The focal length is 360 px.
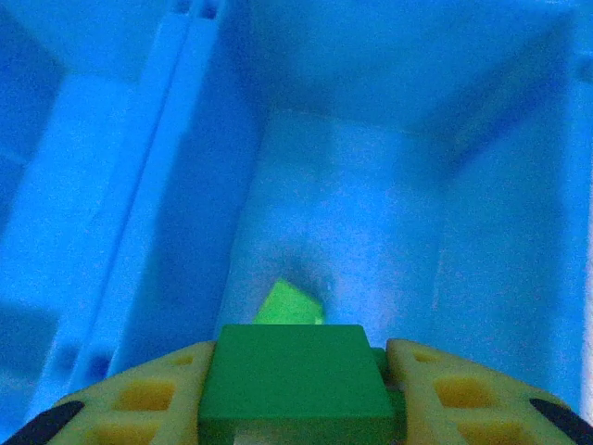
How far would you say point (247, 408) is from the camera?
0.234 feet

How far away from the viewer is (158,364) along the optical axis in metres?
0.077

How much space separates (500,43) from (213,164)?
132 millimetres

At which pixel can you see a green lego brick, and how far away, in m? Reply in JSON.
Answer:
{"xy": [295, 367], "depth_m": 0.082}

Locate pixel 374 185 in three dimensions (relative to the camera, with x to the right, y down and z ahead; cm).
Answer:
(4.9, -2.6, 23.2)

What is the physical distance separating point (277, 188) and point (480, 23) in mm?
137

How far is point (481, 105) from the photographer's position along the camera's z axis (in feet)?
0.626

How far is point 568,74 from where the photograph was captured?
0.129 meters

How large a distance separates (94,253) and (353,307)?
0.147 m

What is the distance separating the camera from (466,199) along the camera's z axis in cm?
19.8

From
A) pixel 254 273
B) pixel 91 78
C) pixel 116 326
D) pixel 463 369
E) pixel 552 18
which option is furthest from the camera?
pixel 91 78

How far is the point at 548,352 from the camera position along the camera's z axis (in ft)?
0.367

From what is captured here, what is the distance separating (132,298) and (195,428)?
0.064m

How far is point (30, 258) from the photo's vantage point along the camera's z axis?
230 mm

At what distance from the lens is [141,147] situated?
0.126m

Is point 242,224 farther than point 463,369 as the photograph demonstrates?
Yes

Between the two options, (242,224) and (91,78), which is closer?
(242,224)

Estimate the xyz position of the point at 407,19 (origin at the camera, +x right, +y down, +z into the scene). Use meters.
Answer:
(0.046, -0.086, 0.150)
